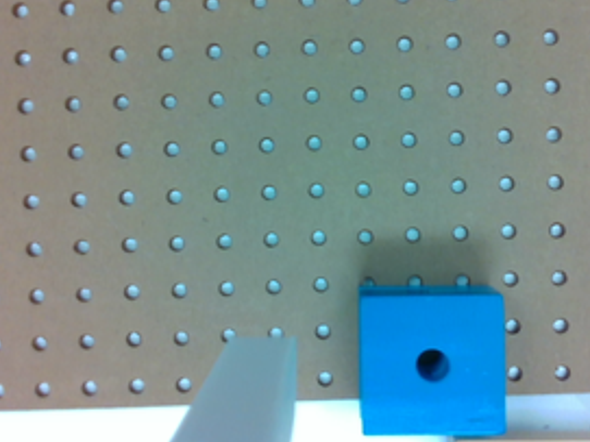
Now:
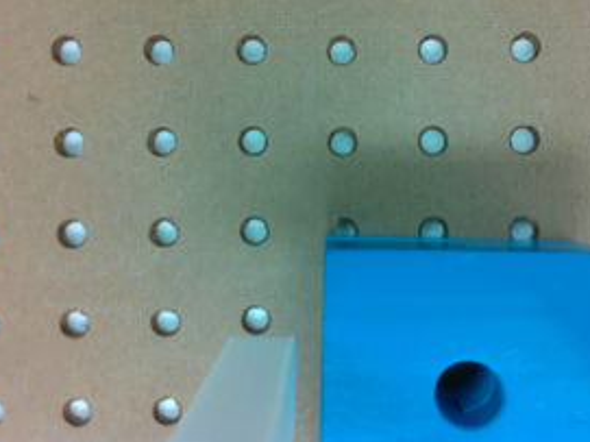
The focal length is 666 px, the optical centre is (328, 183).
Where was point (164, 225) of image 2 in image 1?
[272, 282]
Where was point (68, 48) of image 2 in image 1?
[222, 193]
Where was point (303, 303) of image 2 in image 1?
[347, 322]
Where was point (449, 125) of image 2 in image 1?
[421, 226]
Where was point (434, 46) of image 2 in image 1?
[411, 185]
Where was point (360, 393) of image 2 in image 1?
[379, 365]
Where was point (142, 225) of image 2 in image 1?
[262, 283]
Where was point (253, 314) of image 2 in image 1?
[321, 329]
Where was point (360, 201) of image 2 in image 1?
[375, 268]
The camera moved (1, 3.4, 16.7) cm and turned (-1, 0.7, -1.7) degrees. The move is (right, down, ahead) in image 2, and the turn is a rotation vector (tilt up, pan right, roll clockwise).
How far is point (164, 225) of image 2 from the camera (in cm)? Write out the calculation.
Same point in image 1: (272, 282)
Lens distortion: small
Corrected for the turn = (272, 282) rotated by (1, -0.7, 1.7) degrees = (261, 268)
Parallax in x = 261 - 164 = 97 px
Pixels from centre = 261 - 328 = -67 px
Depth = (focal length × move right - pixels from centre × move ahead) / parallax = (666 × 1 - (-67) × 16.7) / 97 = (666 - (-1118.9)) / 97 = 1784.9 / 97 = 18.4 cm
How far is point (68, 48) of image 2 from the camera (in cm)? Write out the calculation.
Same point in image 1: (222, 193)
Lens distortion: small
Corrected for the turn = (222, 193) rotated by (1, -0.7, 1.7) degrees = (214, 178)
Parallax in x = 214 - 68 = 146 px
Pixels from centre = 214 - 328 = -114 px
Depth = (focal length × move right - pixels from centre × move ahead) / parallax = (666 × 1 - (-114) × 16.7) / 146 = (666 - (-1903.8)) / 146 = 2569.8 / 146 = 17.6 cm
